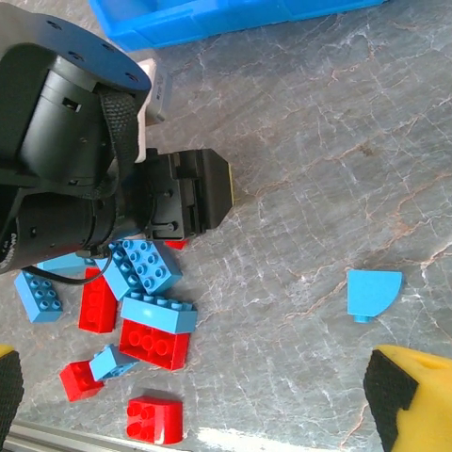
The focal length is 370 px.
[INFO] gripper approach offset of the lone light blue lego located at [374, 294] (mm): 120
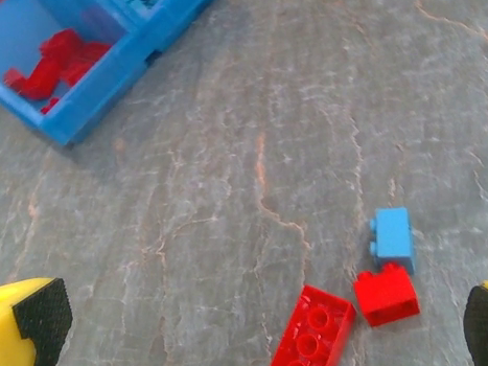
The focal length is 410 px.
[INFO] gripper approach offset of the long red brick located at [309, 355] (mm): 91
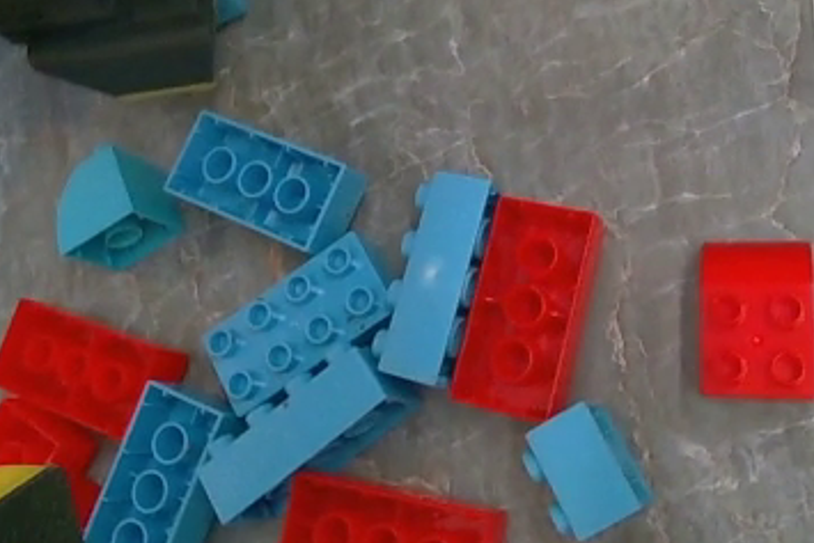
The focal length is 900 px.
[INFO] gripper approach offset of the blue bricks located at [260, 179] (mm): 215
